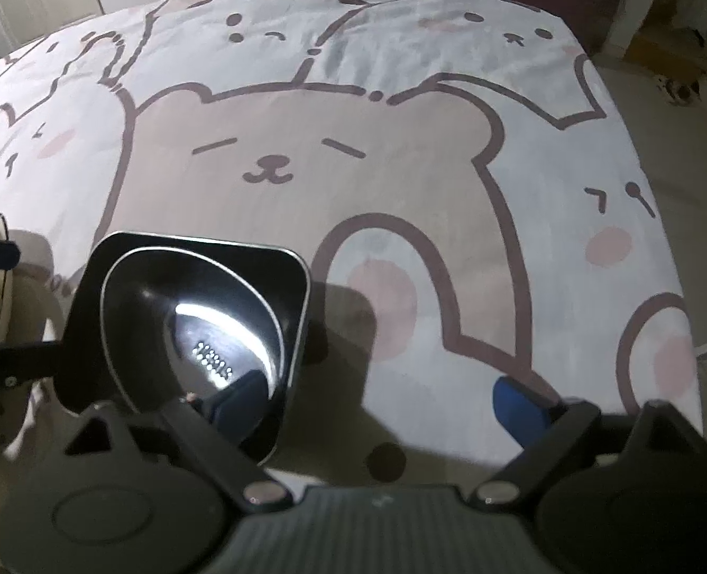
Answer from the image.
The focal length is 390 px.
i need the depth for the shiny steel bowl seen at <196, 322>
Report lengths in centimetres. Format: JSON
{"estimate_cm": 19.1}
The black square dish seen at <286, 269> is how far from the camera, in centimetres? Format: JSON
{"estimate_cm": 18.4}
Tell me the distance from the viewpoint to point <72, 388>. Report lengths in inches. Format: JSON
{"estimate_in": 6.5}
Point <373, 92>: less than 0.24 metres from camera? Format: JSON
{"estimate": false}
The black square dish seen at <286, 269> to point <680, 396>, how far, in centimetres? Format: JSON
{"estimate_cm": 26.9}
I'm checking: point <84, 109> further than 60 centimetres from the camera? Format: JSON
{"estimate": false}
